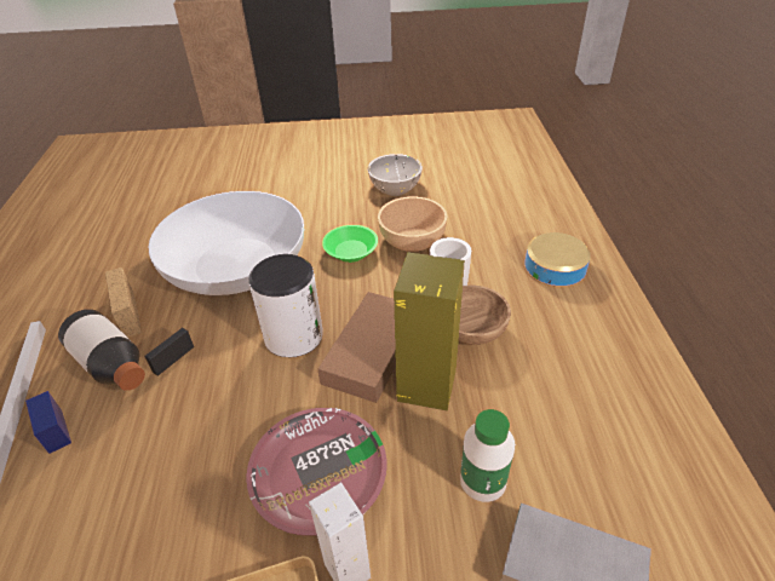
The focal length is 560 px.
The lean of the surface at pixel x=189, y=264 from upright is 65°.
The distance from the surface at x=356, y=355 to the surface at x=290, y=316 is 8.9 cm.
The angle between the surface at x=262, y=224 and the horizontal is 33°.
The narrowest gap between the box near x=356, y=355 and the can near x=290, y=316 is 3.0 cm.
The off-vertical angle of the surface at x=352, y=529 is 1°.
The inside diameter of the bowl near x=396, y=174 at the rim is 8.4 cm.
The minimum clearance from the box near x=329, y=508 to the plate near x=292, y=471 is 1.3 cm.
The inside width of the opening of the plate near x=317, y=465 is 13.0 cm.
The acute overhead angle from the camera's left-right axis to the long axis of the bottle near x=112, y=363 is 42°.
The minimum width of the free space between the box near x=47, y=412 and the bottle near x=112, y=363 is 4.3 cm.
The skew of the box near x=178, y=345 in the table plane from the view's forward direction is 37°.
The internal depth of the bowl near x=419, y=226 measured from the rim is 4.2 cm.
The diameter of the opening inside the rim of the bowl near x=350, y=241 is 7.4 cm.
